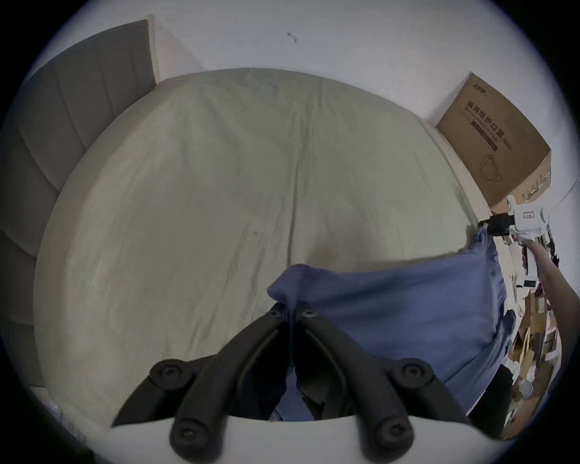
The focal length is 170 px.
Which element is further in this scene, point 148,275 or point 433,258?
point 433,258

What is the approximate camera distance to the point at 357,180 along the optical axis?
233mm

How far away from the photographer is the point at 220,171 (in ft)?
0.655

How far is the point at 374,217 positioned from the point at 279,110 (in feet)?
0.924

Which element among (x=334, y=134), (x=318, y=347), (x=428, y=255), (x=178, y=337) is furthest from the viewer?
(x=334, y=134)

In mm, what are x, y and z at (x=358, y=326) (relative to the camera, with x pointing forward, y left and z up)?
(157, -73, -99)

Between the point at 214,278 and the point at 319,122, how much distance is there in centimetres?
32.7

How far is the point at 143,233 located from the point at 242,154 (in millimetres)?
164

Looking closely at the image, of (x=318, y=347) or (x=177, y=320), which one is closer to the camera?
(x=318, y=347)

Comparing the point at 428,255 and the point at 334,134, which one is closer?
the point at 428,255

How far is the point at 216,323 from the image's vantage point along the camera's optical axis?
5.07 inches

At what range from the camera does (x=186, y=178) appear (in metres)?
0.188

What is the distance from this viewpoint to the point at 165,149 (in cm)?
20.7

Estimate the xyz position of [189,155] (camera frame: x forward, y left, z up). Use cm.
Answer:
(20.6, 14.8, 11.4)

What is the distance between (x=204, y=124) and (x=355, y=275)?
33.9 cm

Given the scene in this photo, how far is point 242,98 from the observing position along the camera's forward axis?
309 millimetres

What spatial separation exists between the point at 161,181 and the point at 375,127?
462 mm

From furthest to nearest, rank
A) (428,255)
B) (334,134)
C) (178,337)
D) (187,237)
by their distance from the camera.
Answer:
(334,134) > (428,255) > (187,237) > (178,337)

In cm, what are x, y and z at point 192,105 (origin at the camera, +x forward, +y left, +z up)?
(27.8, 22.2, 28.9)

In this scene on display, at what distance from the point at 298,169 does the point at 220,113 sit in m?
0.214

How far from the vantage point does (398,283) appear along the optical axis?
17.5cm

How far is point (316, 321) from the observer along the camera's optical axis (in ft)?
0.261

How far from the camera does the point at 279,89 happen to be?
0.364 metres
